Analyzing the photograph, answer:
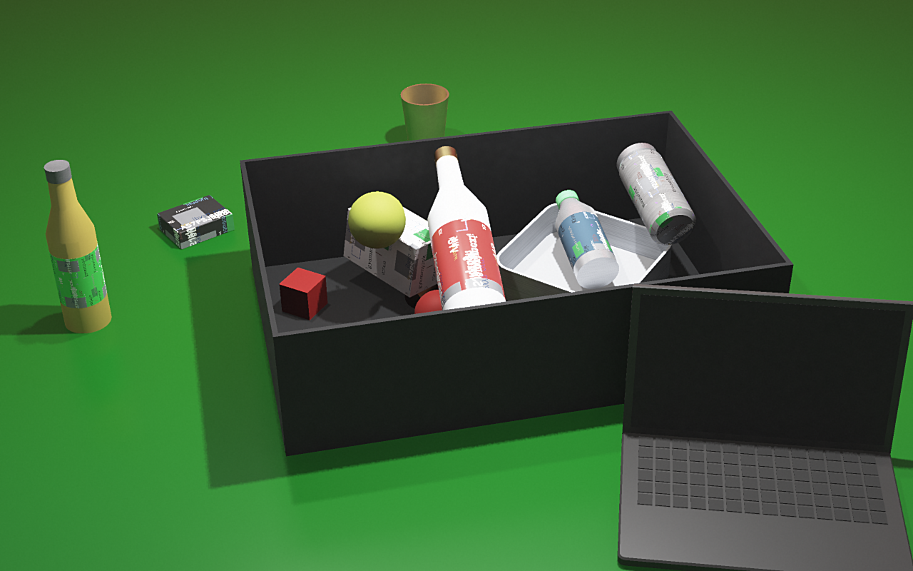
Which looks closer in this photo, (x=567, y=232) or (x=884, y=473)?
(x=884, y=473)

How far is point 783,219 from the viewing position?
6.350ft

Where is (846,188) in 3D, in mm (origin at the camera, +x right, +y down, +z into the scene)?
(589, -147, 2008)

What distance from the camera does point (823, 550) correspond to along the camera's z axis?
54.14 inches

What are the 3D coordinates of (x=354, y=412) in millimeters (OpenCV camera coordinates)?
(-116, 144, 1507)

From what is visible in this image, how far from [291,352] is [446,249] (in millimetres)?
253

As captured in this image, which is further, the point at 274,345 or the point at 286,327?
the point at 286,327

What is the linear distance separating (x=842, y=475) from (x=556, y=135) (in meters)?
0.620

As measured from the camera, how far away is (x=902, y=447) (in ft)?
4.997

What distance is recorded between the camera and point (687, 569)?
53.79 inches

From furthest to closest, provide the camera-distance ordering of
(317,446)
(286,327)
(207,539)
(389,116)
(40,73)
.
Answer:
(40,73) > (389,116) > (286,327) > (317,446) > (207,539)

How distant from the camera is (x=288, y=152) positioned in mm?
2118

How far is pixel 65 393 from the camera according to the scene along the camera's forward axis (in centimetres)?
161.9

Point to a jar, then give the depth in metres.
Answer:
(655, 194), 1.715 metres

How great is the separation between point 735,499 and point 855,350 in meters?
0.210

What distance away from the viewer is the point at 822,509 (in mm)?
1424

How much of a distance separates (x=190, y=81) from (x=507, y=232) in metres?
0.748

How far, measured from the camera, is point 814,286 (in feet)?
5.883

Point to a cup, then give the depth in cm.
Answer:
(424,110), 203.4 cm
